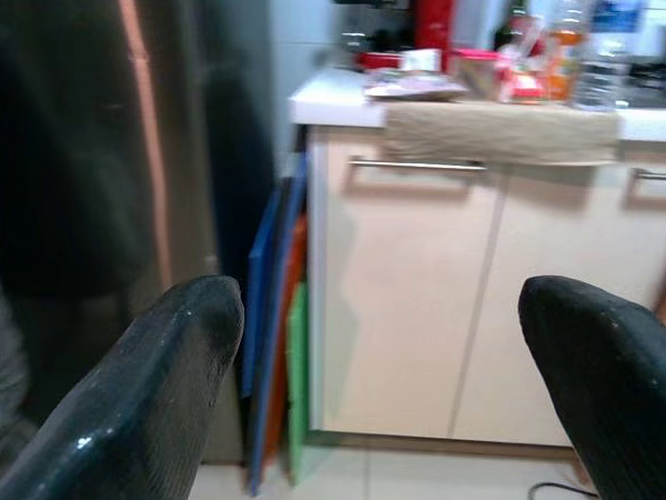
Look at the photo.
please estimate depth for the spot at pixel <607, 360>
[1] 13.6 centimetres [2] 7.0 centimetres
2
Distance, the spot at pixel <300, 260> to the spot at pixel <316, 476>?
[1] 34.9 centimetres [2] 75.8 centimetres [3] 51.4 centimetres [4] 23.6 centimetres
3
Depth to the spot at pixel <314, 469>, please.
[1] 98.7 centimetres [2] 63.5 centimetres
1
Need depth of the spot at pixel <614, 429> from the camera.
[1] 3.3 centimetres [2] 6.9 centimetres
2
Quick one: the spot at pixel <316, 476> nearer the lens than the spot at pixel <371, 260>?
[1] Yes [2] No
2
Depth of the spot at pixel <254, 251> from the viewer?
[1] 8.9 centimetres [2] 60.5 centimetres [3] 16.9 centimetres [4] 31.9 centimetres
2
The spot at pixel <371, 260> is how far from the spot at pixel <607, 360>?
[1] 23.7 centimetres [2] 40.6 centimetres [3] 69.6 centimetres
3
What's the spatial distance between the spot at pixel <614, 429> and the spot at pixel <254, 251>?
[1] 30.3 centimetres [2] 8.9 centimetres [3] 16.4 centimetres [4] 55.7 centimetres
4
